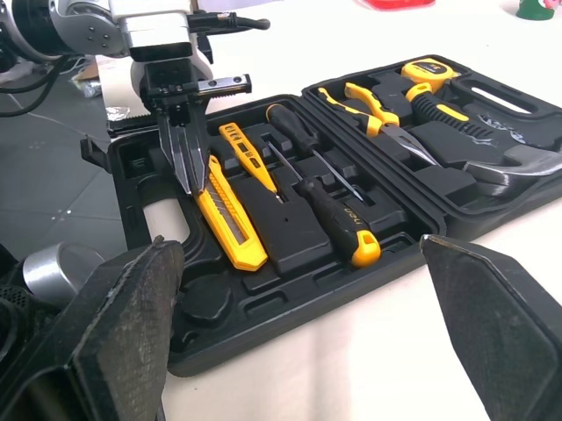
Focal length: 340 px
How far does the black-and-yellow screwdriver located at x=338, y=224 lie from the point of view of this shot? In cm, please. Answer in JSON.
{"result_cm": 23}
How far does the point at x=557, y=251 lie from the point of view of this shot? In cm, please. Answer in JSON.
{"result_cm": 23}
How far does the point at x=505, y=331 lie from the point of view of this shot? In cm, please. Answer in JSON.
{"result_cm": 6}
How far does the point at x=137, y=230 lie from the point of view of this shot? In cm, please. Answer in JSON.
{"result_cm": 23}
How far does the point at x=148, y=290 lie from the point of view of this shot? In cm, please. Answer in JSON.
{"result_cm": 7}
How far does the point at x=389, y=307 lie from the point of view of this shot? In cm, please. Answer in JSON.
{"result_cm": 21}
